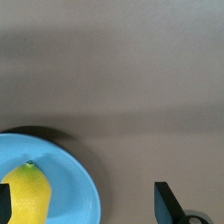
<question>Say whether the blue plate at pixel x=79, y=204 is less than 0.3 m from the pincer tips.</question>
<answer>yes</answer>
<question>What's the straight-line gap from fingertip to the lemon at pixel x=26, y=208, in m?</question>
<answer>around 0.117 m</answer>
